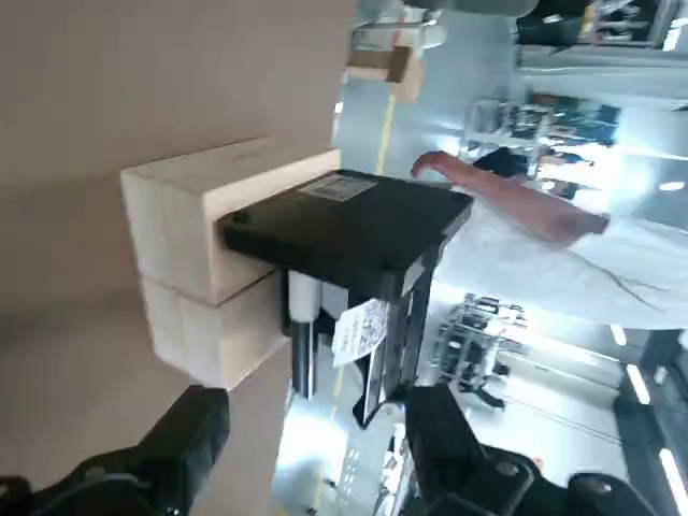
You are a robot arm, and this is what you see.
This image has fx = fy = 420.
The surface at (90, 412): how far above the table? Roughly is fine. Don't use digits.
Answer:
Zero centimetres.
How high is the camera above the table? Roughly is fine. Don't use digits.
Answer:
Thirty-three centimetres.
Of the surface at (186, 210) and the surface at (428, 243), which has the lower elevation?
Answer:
The surface at (186, 210).
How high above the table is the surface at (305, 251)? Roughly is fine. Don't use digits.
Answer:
Eighteen centimetres.
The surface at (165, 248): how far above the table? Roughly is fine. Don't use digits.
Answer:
Four centimetres.
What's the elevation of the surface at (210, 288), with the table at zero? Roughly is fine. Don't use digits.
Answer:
Nine centimetres.
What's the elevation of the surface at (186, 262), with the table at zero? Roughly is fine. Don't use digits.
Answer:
Seven centimetres.
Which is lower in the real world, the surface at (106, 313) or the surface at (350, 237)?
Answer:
The surface at (106, 313).
